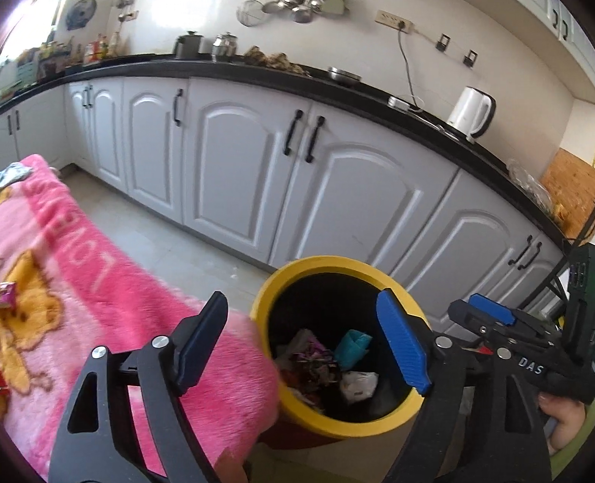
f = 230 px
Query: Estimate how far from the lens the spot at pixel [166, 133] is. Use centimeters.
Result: 66.4 centimeters from the camera.
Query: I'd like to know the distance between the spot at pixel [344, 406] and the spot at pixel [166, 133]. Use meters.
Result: ~0.919 meters
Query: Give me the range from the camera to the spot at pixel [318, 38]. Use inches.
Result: That's 30.1 inches.
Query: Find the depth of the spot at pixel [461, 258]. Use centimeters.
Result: I'd say 59.5 centimeters.
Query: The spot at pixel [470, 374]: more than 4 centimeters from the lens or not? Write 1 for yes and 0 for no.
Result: 1
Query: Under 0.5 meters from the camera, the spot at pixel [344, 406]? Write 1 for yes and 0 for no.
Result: 1
